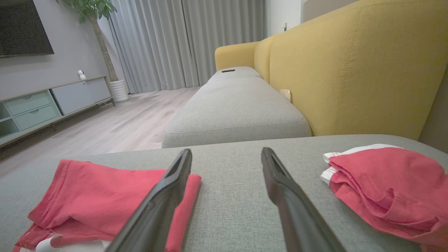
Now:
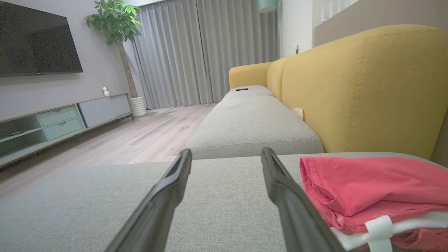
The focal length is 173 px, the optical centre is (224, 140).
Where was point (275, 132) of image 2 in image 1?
[261, 115]
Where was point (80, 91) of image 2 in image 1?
[53, 75]
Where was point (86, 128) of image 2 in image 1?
[62, 115]
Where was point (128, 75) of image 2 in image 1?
[106, 57]
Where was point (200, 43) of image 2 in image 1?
[183, 20]
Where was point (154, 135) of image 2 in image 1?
[137, 121]
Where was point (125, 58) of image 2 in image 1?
[101, 38]
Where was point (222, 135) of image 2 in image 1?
[204, 120]
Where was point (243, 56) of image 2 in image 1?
[229, 35]
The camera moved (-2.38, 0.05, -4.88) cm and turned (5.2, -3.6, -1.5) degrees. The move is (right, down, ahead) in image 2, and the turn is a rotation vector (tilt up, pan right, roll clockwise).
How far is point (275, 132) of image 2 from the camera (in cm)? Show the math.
In image 1: (261, 115)
Lens distortion: small
With the camera's turn undone = (261, 115) rotated by (-5.2, 3.6, 1.5) degrees = (273, 132)
Disparity in x = 273 - 275 = -2 px, too small to triangulate
Estimated depth: about 67.7 cm
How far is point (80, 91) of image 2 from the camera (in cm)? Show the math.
In image 1: (53, 75)
Lens distortion: too large to triangulate
Estimated depth: about 242.8 cm
